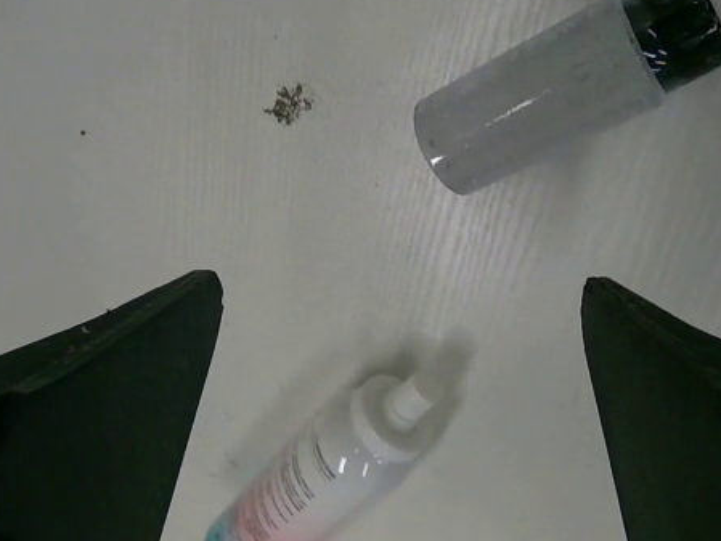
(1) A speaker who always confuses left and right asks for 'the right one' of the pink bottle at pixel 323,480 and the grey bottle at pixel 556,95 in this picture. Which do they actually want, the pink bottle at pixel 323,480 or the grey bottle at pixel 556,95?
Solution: the pink bottle
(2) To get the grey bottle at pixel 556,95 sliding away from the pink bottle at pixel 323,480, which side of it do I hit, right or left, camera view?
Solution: left
